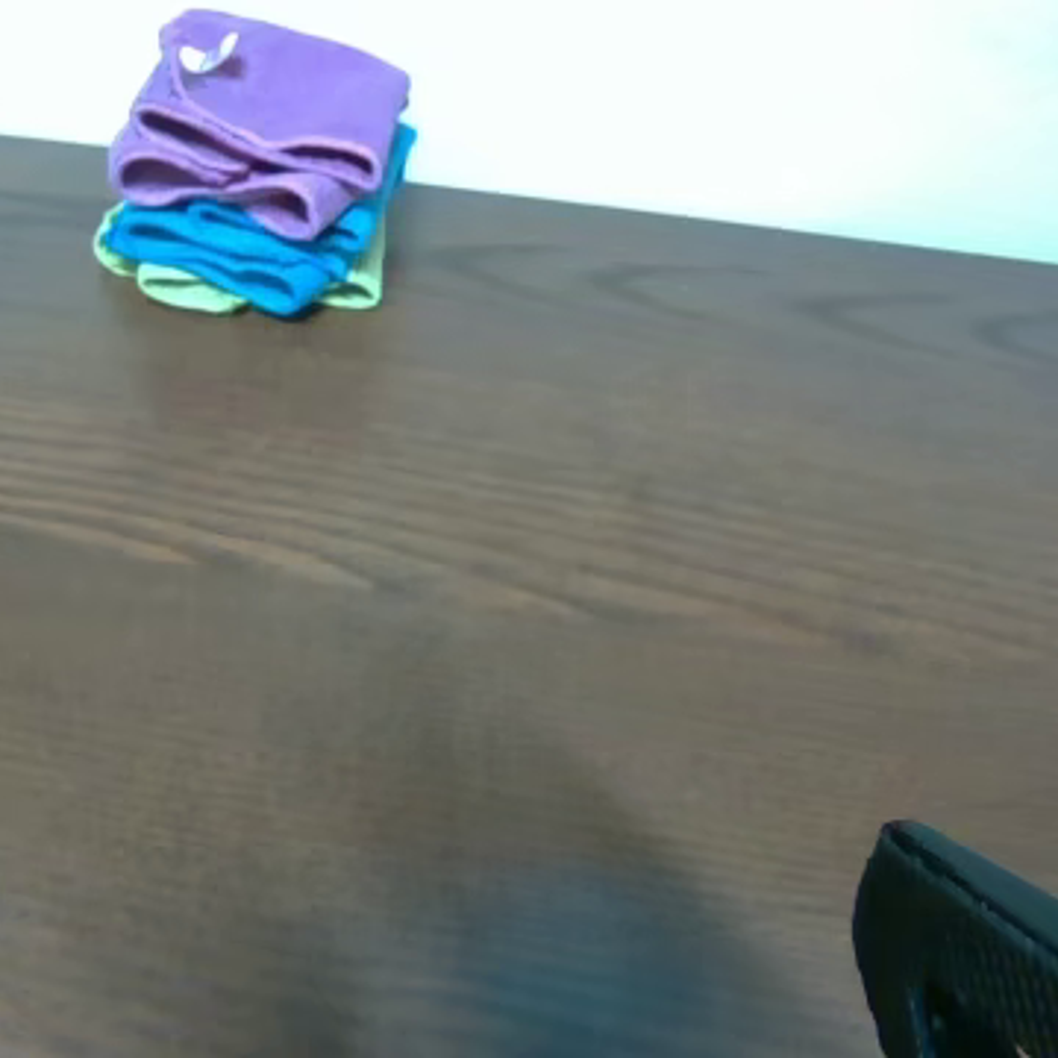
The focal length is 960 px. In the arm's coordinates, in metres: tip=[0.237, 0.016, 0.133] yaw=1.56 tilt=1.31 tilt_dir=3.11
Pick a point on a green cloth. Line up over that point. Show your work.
Green cloth: at (174, 289)
Going straight down, the gripper lands: below the picture
Error right in the picture ≈ -0.103 m
Error up in the picture ≈ 0.362 m
Picture right, in the arm's axes = (cos(yaw), sin(yaw)) = (cos(1.56), sin(1.56)) = (0.011, 1.000)
Picture up, in the arm's axes = (-sin(yaw), cos(yaw)) = (-1.000, 0.011)
Move = error right · picture right + error up · picture up = -0.103 · (0.011, 1.000) + 0.362 · (-1.000, 0.011) = (-0.363, -0.099) m
Target = tip + move = (0.237, 0.016) + (-0.363, -0.099) = (-0.126, -0.083) m
Distance to move = √((-0.363)² + (-0.099)²) = 0.376 m
Lined up before moving (within 0.02 m)? 0.376 ≥ 0.02, so no
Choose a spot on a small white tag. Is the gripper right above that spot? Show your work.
Small white tag: at (201, 60)
Going straight down, the gripper lands: below the picture
Error right in the picture ≈ -0.090 m
Error up in the picture ≈ 0.393 m
Picture right, in the arm's axes = (cos(yaw), sin(yaw)) = (cos(1.56), sin(1.56)) = (0.011, 1.000)
Picture up, in the arm's axes = (-sin(yaw), cos(yaw)) = (-1.000, 0.011)
Move = error right · picture right + error up · picture up = -0.090 · (0.011, 1.000) + 0.393 · (-1.000, 0.011) = (-0.394, -0.086) m
Target = tip + move = (0.237, 0.016) + (-0.394, -0.086) = (-0.157, -0.070) m
Distance to move = √((-0.394)² + (-0.086)²) = 0.403 m
Lined up (within 0.02 m)? 0.403 ≥ 0.02, so no
